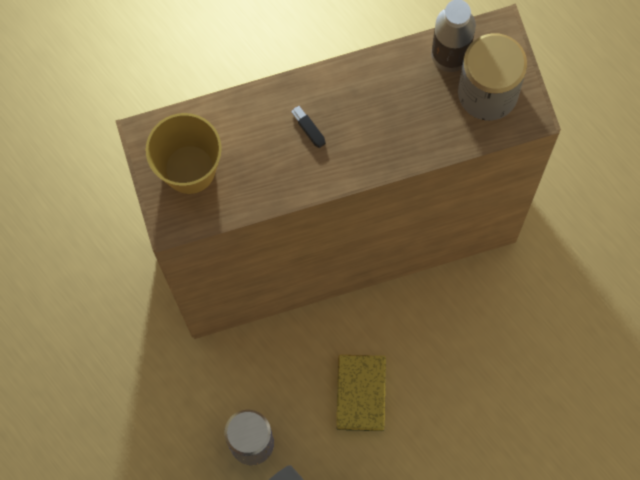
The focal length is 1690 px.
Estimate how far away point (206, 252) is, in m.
2.106
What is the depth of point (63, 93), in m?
2.664
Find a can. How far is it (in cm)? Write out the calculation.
Position in the image: (492, 76)
Endpoints: (462, 69), (521, 84)
Apparent size = √((521 - 462)² + (84 - 69)²) = 61 px
Physical size ≈ 7.1 cm
Distance from the camera = focal length · physical size / apparent size = 1690 · 7.1 / 61 = 196.7 cm
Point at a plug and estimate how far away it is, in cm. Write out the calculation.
Position in the image: (309, 127)
Endpoints: (294, 108), (322, 145)
Apparent size = √((322 - 294)² + (145 - 108)²) = 46 px
Physical size ≈ 5.9 cm
Distance from the camera = focal length · physical size / apparent size = 1690 · 5.9 / 46 = 216.8 cm
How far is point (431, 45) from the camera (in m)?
2.098
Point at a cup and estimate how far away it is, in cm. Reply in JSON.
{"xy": [184, 152], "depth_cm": 206.4}
